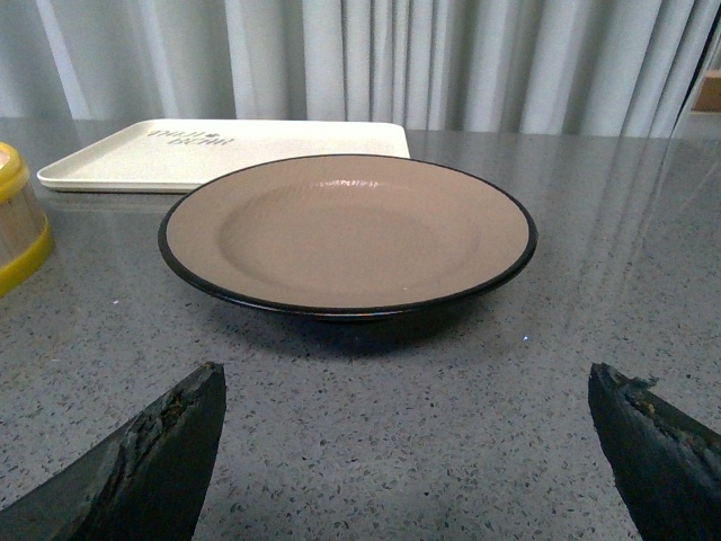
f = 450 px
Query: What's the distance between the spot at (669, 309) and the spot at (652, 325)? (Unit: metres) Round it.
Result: 0.03 metres
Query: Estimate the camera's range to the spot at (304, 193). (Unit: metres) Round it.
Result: 0.35 metres
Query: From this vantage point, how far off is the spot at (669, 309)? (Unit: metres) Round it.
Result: 0.28 metres
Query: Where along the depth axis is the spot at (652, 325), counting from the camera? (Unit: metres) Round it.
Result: 0.27 metres
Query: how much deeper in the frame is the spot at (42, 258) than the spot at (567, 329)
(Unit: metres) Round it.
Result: 0.06 metres
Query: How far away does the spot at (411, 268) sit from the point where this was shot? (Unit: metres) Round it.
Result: 0.29 metres
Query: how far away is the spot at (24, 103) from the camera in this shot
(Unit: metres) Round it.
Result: 0.73 metres
